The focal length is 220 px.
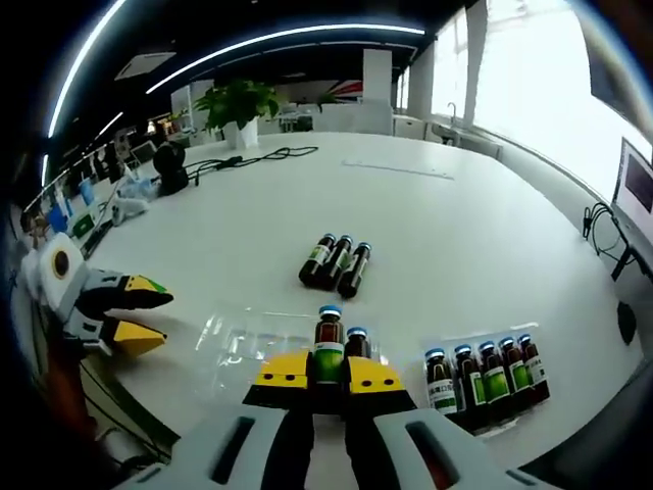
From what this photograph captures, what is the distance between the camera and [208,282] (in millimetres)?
205

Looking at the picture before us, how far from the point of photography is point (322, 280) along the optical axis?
0.656 feet

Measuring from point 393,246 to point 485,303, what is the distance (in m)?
0.128

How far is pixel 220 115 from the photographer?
23.99 inches

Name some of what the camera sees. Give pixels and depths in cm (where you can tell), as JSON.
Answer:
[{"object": "potted plant", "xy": [236, 103], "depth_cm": 60.0}, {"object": "brown medicine bottle", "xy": [328, 339], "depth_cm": 10.6}, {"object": "white table", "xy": [458, 235], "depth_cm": 27.7}, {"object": "clear plastic tray", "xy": [236, 334]}]

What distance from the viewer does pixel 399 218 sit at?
1.007 ft

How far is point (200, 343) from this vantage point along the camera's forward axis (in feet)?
0.487

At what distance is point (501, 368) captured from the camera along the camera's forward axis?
0.353 feet

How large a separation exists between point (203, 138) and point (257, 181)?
152.75 inches

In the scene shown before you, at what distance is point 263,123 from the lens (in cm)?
344.6

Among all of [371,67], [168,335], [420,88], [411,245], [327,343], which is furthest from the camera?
[371,67]

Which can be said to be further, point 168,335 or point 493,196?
point 493,196

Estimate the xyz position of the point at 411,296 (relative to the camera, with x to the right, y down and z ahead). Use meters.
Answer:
(0.072, 0.044, 0.195)

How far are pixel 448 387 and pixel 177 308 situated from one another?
25.1 centimetres

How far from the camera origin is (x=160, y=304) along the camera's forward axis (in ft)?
0.474

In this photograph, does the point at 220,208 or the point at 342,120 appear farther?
the point at 342,120

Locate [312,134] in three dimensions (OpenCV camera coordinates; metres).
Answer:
(-0.117, -0.569, 0.938)

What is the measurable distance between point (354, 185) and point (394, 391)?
0.382m
